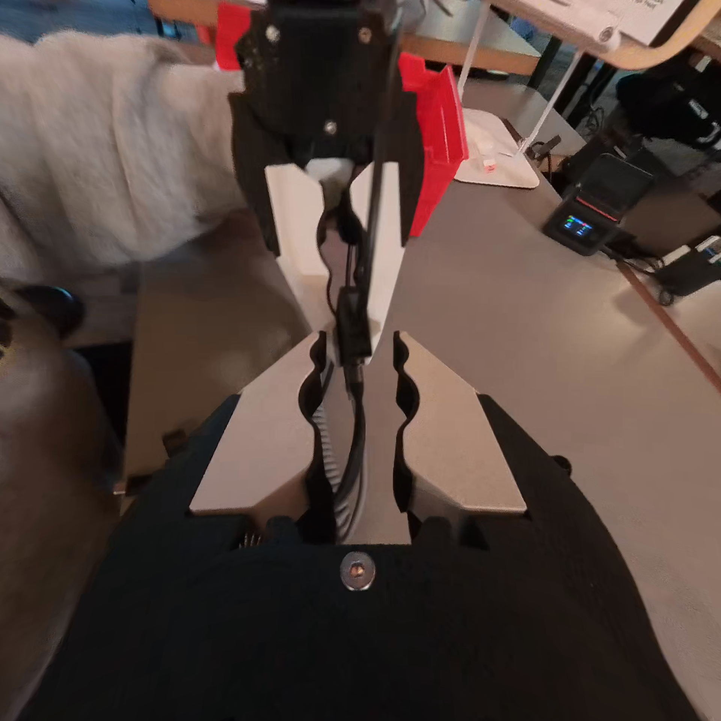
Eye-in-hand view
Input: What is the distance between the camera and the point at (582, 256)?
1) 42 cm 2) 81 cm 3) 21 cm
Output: 1) 42 cm
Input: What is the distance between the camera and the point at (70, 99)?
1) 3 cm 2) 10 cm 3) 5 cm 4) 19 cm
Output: 4) 19 cm
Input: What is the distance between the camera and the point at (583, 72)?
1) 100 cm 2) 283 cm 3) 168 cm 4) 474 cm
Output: 3) 168 cm
